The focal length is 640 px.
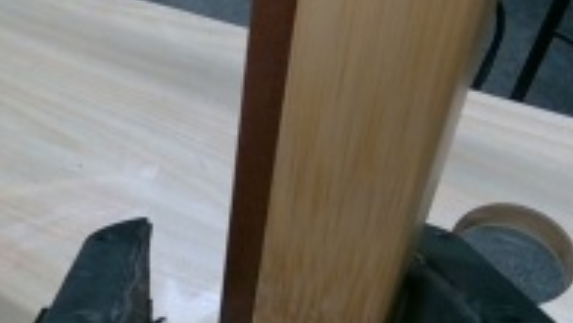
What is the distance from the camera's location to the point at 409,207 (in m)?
0.063

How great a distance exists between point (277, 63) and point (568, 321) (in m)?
0.235

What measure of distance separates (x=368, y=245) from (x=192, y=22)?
337 mm

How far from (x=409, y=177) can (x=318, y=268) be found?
15mm

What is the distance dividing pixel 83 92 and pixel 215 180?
0.331 feet

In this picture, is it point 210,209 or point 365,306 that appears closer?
point 365,306

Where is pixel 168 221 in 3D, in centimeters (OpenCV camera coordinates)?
(-5.5, 2.8, 29.1)

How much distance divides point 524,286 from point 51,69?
0.272m

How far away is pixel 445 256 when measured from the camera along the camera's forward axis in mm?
85

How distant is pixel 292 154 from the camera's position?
64 mm

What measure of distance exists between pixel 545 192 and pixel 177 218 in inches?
6.46

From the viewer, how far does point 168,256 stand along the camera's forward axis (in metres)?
0.278

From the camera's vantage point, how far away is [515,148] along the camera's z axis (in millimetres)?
313

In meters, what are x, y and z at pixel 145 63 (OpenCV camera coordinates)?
(-0.080, -0.056, 0.362)

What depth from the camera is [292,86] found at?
61 mm

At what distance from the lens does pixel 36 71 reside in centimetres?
36.1

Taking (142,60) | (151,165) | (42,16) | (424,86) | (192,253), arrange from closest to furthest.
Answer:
(424,86) < (192,253) < (151,165) < (142,60) < (42,16)

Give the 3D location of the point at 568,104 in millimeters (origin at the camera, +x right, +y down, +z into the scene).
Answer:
(486, -96, 1191)

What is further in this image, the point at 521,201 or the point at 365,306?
the point at 521,201

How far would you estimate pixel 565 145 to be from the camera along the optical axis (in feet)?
1.031

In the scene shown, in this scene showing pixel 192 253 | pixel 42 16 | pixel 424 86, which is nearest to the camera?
pixel 424 86

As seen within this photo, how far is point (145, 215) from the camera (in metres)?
0.293

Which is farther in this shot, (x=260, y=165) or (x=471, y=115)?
(x=471, y=115)
